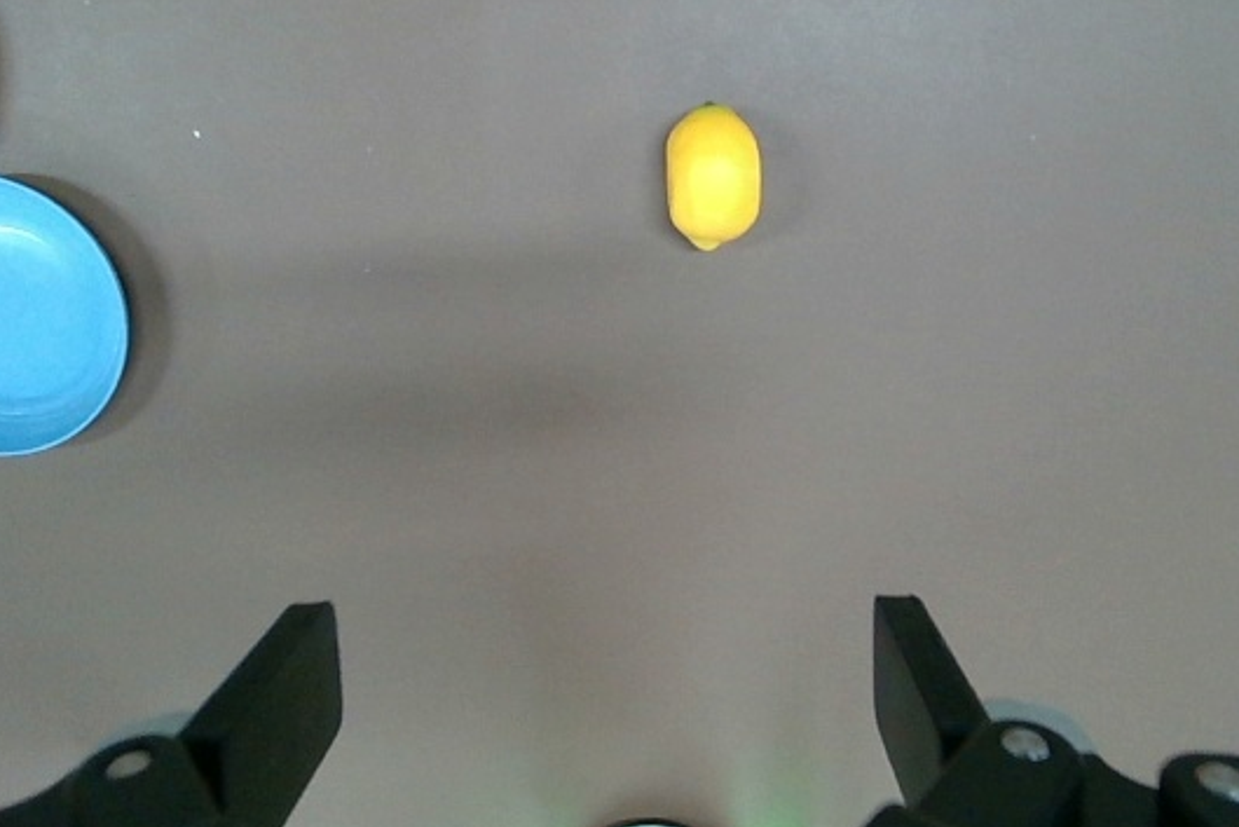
The physical length of the lemon near 710,146 comes to roughly 3.6in.
Edge to edge, the lemon near 710,146 spans 2.2in.
